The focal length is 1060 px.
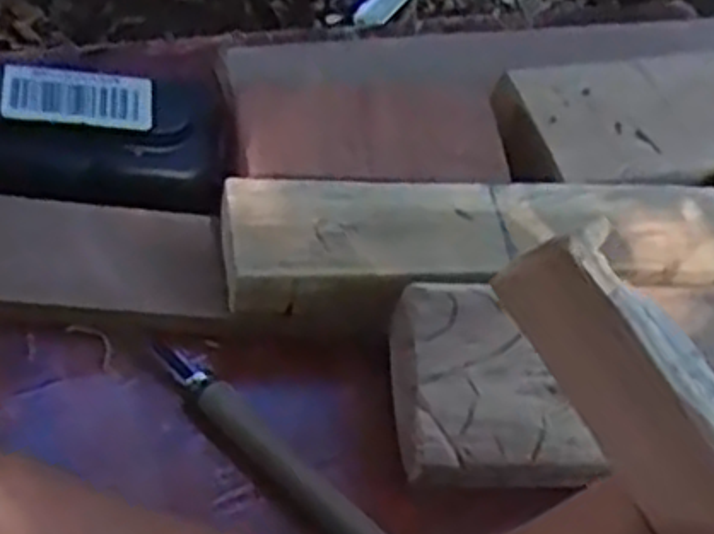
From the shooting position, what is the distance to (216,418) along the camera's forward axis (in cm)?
32.3

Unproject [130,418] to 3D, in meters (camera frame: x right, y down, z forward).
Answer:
(-0.070, 0.047, 0.320)

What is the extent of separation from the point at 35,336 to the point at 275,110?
0.376ft

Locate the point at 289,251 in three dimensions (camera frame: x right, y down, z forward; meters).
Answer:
(-0.021, -0.005, 0.331)

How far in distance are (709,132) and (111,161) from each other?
0.224 meters

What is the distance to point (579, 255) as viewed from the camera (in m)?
0.192

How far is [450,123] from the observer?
1.261 ft

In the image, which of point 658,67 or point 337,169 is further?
point 658,67

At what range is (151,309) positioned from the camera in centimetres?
33.4

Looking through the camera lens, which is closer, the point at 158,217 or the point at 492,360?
the point at 492,360

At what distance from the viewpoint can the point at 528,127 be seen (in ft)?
1.315

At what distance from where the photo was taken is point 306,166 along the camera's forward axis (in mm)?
354

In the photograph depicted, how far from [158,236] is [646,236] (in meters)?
0.163

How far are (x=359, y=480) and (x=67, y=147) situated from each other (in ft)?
0.487

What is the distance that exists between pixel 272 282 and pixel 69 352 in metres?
0.068

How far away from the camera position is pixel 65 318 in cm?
33.0

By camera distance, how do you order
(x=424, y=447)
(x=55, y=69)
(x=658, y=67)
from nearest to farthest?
1. (x=424, y=447)
2. (x=55, y=69)
3. (x=658, y=67)

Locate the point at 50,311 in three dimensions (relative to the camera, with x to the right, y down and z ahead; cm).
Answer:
(-9.8, 1.4, 33.0)

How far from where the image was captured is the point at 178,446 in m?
0.319

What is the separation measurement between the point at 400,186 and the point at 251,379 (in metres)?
0.081

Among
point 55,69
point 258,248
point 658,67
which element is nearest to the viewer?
point 258,248

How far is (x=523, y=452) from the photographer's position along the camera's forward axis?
307mm
